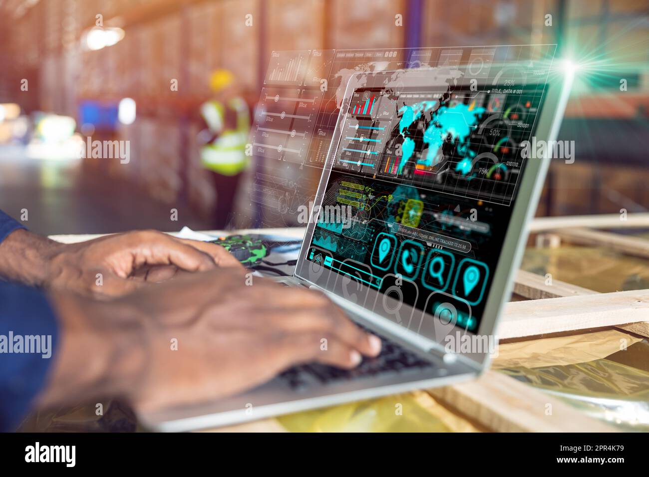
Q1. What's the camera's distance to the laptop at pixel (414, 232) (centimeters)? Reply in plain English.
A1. The laptop at pixel (414, 232) sits 63.8 cm from the camera.

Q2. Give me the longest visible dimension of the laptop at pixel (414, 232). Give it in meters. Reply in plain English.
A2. Measured end to end, the laptop at pixel (414, 232) is approximately 0.290 m.

